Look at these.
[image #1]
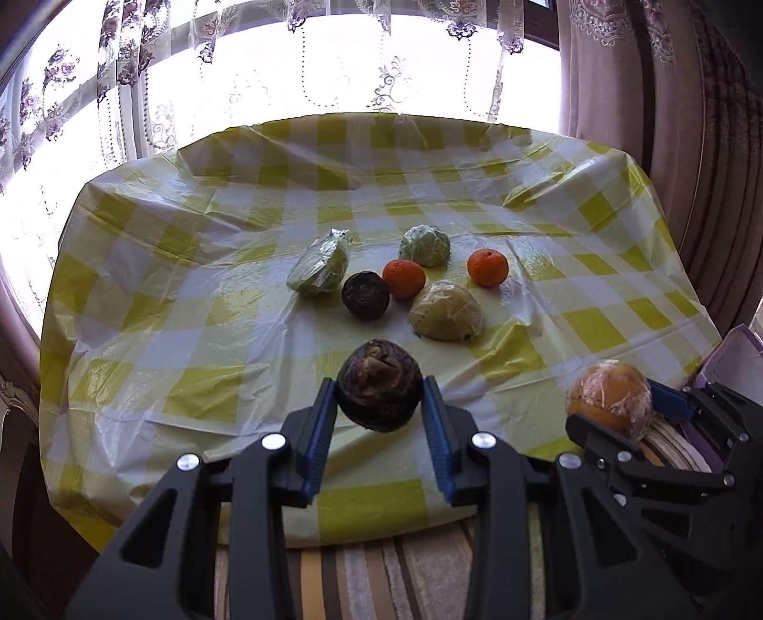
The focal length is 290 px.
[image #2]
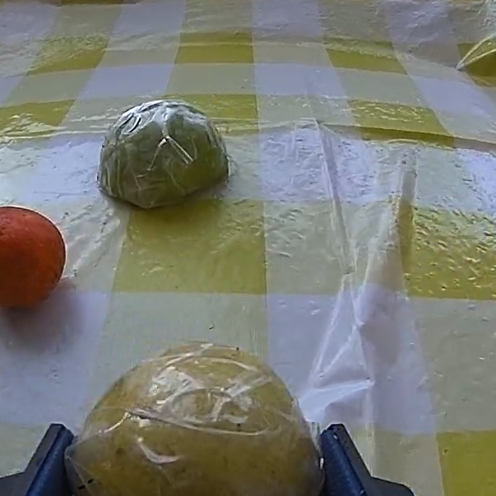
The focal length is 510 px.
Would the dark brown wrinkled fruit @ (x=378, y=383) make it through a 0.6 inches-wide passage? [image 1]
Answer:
no
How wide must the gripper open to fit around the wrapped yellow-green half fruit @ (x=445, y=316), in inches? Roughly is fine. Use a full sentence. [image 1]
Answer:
The wrapped yellow-green half fruit @ (x=445, y=316) is approximately 2 inches in width.
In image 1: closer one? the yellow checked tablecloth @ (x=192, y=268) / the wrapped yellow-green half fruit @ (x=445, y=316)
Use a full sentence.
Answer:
Of the yellow checked tablecloth @ (x=192, y=268) and the wrapped yellow-green half fruit @ (x=445, y=316), nearest the camera position is the wrapped yellow-green half fruit.
